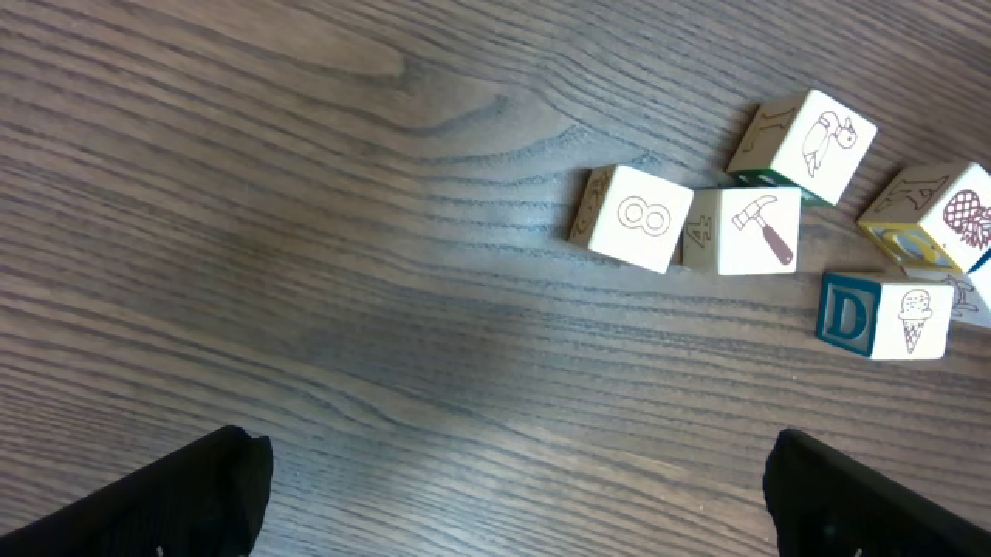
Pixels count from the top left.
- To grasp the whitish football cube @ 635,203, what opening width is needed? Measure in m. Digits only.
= 0.036
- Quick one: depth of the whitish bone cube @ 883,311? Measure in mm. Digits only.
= 188
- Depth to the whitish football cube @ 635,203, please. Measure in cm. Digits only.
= 17.0
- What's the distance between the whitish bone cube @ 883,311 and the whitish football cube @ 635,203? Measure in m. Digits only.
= 0.107
